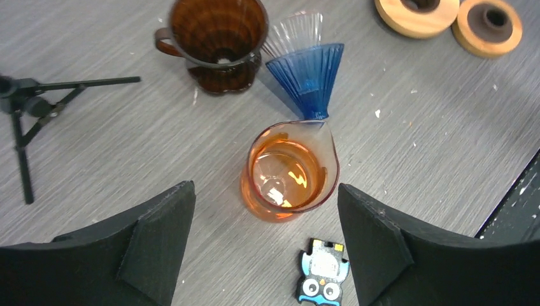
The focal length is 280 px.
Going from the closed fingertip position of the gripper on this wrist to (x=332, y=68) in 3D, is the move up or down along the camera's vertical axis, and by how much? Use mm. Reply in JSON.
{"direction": "up", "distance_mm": 120}

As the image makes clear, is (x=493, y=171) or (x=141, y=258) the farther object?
(x=493, y=171)

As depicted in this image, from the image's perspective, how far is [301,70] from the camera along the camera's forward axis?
0.32 m

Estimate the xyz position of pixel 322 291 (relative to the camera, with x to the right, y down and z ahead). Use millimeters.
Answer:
(57, 147, 295)

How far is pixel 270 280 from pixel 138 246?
0.836 ft

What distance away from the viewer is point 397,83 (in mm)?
381

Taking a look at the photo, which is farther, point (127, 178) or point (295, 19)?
point (295, 19)

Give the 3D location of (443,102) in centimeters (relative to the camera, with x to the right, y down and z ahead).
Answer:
(24.2, -7.3, 38.0)

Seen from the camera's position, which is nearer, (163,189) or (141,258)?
(141,258)

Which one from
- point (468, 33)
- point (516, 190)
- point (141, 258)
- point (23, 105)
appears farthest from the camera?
point (468, 33)

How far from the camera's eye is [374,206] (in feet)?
0.35

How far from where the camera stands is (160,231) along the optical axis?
104 mm

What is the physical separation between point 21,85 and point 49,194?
0.12m

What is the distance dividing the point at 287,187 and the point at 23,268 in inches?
11.22

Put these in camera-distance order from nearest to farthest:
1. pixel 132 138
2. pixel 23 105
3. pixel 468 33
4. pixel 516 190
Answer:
pixel 23 105, pixel 132 138, pixel 516 190, pixel 468 33

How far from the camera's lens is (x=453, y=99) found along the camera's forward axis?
0.38 m

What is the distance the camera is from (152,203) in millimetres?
110

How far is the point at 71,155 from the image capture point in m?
0.33

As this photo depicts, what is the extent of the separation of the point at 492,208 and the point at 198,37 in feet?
1.40

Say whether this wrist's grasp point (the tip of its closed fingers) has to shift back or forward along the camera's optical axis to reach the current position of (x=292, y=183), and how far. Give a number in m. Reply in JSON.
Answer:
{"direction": "forward", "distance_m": 0.174}

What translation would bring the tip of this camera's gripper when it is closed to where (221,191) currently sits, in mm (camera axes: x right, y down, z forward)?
(-55, 26, 180)

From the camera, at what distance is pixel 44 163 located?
0.32m

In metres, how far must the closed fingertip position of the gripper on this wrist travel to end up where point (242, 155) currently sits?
0.20

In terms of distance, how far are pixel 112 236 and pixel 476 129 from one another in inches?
17.61

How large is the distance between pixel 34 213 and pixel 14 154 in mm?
76

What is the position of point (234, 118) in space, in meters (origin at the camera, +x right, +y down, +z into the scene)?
(-0.045, -0.047, 0.352)

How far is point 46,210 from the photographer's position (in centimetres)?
31.0
